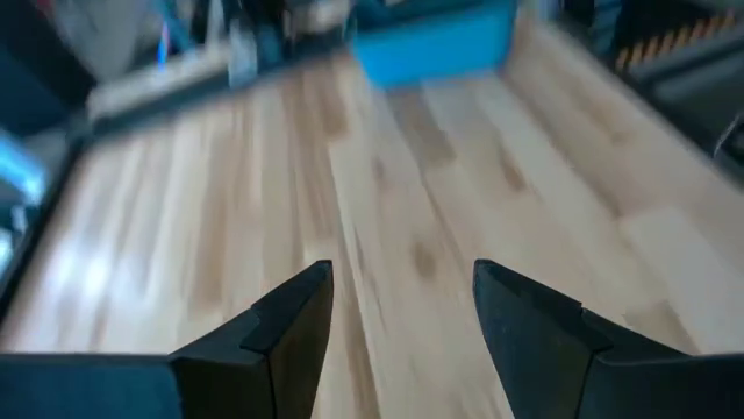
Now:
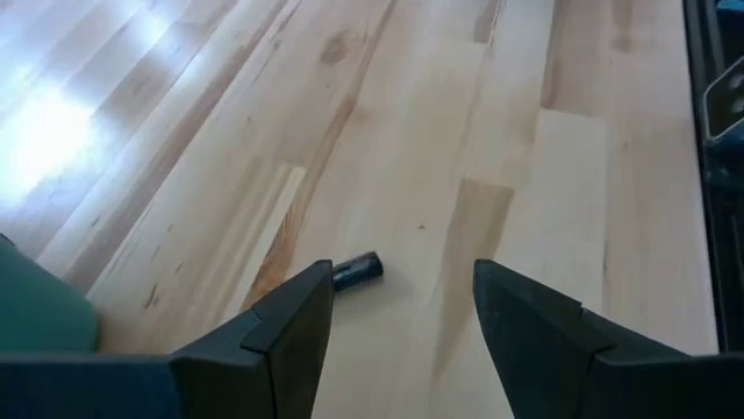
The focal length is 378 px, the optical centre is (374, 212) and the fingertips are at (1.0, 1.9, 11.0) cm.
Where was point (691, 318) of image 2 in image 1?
out of view
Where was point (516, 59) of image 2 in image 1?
[561, 190]
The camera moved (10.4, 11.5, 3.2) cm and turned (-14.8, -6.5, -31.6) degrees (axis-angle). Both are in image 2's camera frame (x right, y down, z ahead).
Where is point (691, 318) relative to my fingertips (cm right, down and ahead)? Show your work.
In image 1: out of view, so can't triangulate
Depth by eye ≈ 18.6 cm
Right of the camera ≈ 15.8 cm
Down from the camera ≈ 5.3 cm
From the fingertips = (right, down, depth) − fingertips = (15.8, 5.3, 18.6) − (1.0, 1.9, 11.0) = (14.8, 3.4, 7.6) cm
Is that point where the fingertips would close? no
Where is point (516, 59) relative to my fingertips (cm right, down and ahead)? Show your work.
In image 1: (561, 190)
Lens distortion: small
With the camera's turn undone = (561, 190) rotated by (14.8, 6.5, 31.6) degrees = (628, 213)
Disparity in y = 213 − 59 = 154 px
Pixels from centre = 213 − 212 = 1 px
Depth = (focal length × move down − pixels from centre × move ahead) / disparity = (378 × 11.5 − 1 × 3.2) / 154 = (4347 − 3.2) / 154 = 4343.8 / 154 = 28.2 cm
Right of the camera = (x − centre x) × depth / focal length = (516 − 374) × 28.2 / 378 = 10.6 cm
Down from the camera = (y − centre y) × depth / focal length = (59 − 212) × 28.2 / 378 = -11.4 cm
From the fingertips = (right, down, depth) − fingertips = (10.6, -11.4, 28.2) − (1.0, 1.9, 11.0) = (9.6, -13.3, 17.2) cm
Is that point where the fingertips would close? no
